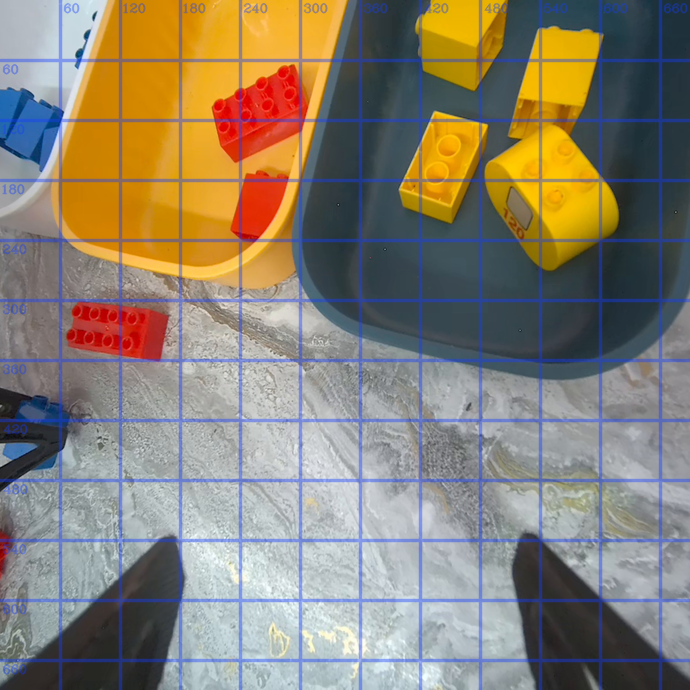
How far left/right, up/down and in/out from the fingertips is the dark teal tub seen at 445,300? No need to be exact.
Right by 2 inches, up by 0 inches, forward by 6 inches.
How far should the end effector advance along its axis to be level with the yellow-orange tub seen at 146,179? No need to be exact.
10 inches.
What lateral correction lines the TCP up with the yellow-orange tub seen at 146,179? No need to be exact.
Left by 6 inches.
